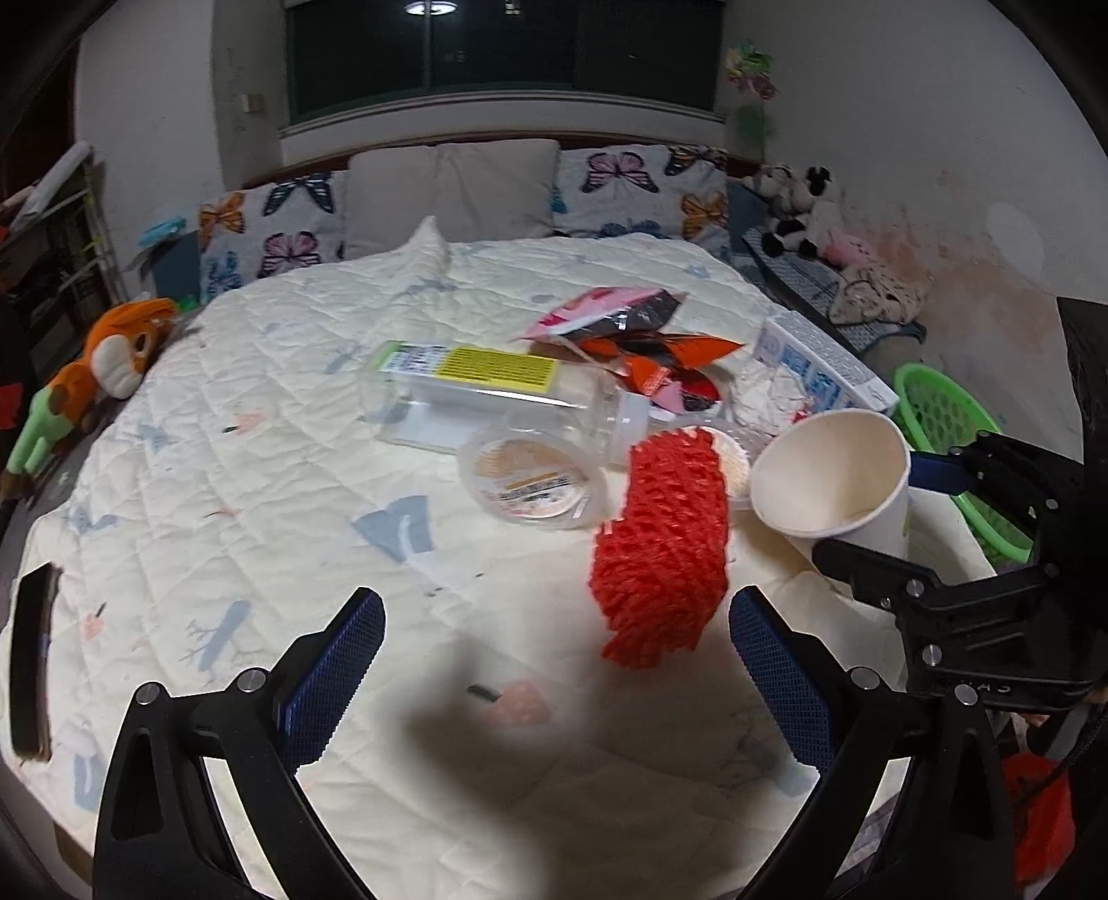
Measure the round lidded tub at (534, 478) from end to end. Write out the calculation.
Actual size ≈ 7.0 cm
Edges: (459, 465), (607, 491)
Size in the image = √((607 − 459)² + (491 − 465)²) = 150 px
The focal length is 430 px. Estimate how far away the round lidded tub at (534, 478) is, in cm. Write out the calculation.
Depth = focal length × actual size ÷ size in the image = 430 × 7.0 ÷ 150 = 20.1 cm
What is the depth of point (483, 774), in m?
0.135
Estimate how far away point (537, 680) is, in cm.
16.3
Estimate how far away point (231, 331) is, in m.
0.375
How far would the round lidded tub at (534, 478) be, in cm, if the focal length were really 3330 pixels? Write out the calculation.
Depth = focal length × actual size ÷ size in the image = 3330 × 7.0 ÷ 150 = 155.4 cm
